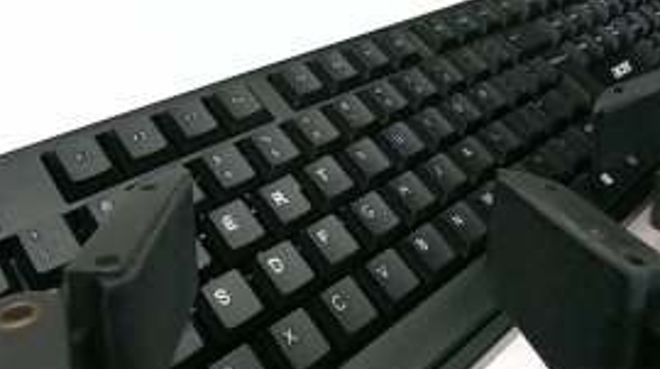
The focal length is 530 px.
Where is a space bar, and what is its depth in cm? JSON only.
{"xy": [392, 365], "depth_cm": 14.5}
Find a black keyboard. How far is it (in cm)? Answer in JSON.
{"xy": [341, 147], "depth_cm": 18.9}
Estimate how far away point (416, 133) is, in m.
0.20
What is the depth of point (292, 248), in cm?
15.5
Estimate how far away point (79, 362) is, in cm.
6.2
